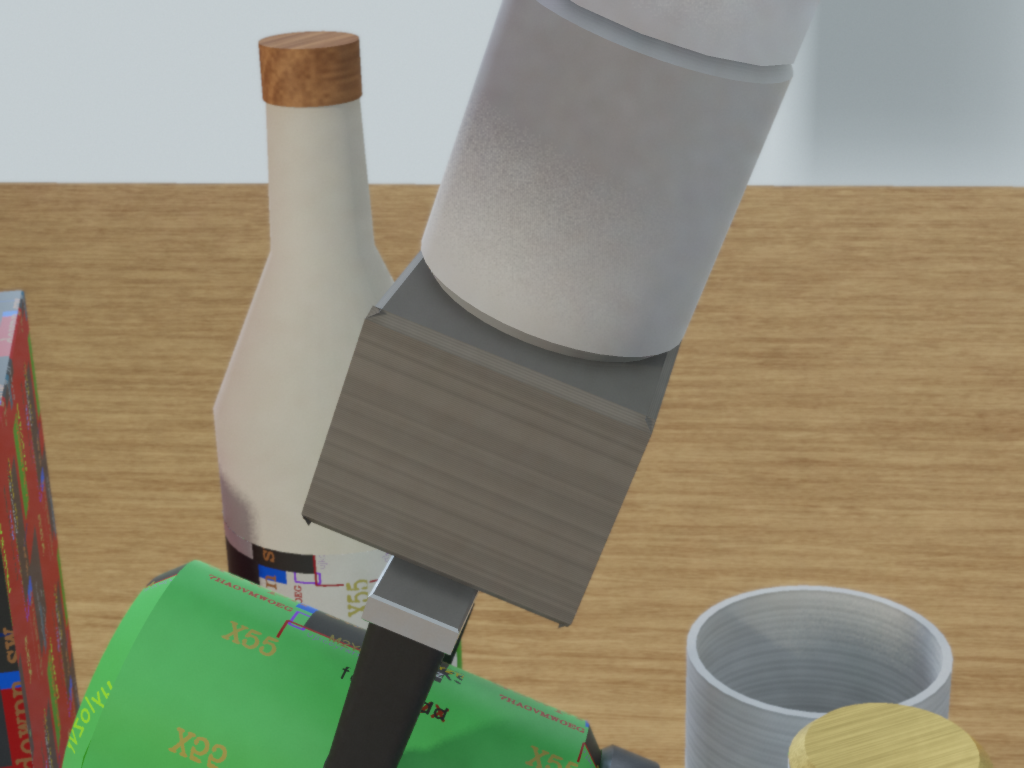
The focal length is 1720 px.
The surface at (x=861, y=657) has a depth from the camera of 61cm.
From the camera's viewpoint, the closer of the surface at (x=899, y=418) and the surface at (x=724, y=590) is the surface at (x=724, y=590).
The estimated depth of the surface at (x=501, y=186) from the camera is 30cm.
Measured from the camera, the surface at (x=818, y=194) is 487cm away.
